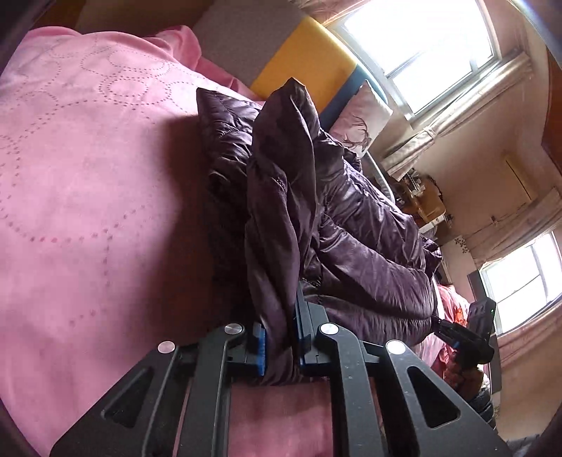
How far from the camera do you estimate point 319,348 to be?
0.248 ft

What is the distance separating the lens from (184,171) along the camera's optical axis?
0.560ft

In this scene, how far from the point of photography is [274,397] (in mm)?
121

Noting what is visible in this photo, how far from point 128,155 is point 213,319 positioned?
0.474 feet

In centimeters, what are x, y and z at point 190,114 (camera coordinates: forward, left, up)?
(21.4, 11.1, 14.5)

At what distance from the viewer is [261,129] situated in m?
0.118

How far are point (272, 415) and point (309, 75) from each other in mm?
1126

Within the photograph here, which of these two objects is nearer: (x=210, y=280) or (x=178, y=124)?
(x=210, y=280)

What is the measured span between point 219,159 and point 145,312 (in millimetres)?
117

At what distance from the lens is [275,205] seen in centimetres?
10.6

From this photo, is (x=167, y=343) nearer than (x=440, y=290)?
Yes

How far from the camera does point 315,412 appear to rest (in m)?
0.132

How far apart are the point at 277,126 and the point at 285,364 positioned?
5.23 inches

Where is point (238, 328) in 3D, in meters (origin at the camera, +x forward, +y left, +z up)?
(0.081, 0.018, -0.038)

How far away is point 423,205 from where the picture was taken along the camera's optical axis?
2.048 m

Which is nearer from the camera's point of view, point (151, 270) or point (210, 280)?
point (151, 270)

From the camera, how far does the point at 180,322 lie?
0.111 m

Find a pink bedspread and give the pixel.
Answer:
(87, 193)
